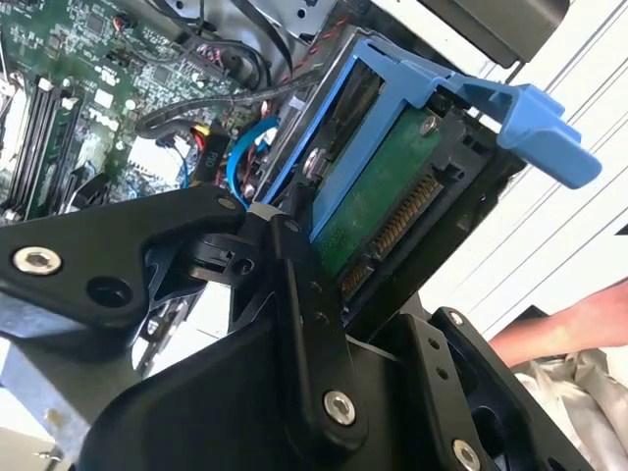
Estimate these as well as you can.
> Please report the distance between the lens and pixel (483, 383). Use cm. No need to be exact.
about 10 centimetres
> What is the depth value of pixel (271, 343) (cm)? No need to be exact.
about 8 centimetres
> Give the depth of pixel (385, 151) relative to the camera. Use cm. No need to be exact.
about 12 centimetres
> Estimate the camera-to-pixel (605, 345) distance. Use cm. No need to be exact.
about 54 centimetres
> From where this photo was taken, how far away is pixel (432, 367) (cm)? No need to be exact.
about 9 centimetres
